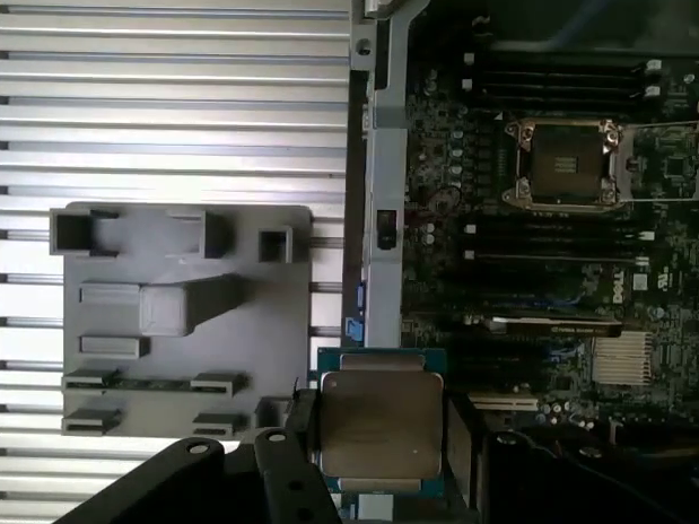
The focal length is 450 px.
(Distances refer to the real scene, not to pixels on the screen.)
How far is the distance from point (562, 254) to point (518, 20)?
0.184 meters

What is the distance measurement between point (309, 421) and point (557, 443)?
0.068 m

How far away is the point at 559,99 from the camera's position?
369 millimetres

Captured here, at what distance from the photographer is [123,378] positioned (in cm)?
39.0

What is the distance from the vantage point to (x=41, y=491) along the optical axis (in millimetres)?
401

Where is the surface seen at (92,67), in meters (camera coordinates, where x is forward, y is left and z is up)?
(0.394, 0.229, 0.173)

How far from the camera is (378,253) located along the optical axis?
0.730 feet

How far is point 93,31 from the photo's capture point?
1.290ft

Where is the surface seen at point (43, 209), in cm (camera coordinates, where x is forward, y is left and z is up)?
(39.7, 27.5, 4.7)

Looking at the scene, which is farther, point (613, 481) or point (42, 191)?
point (42, 191)

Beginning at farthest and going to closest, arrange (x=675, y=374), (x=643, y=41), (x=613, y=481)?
1. (x=675, y=374)
2. (x=643, y=41)
3. (x=613, y=481)

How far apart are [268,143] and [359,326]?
0.699ft

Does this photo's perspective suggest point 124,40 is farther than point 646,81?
Yes

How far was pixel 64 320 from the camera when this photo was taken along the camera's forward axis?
1.280 ft

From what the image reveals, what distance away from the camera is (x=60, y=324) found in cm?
39.9

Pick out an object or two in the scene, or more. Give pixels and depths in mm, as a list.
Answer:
- case wall (379, 163): 221 mm
- grey fixture (189, 321): 255 mm
- slatted table (166, 106): 394 mm

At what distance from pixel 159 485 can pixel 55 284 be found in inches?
15.25

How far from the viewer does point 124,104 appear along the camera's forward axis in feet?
1.293
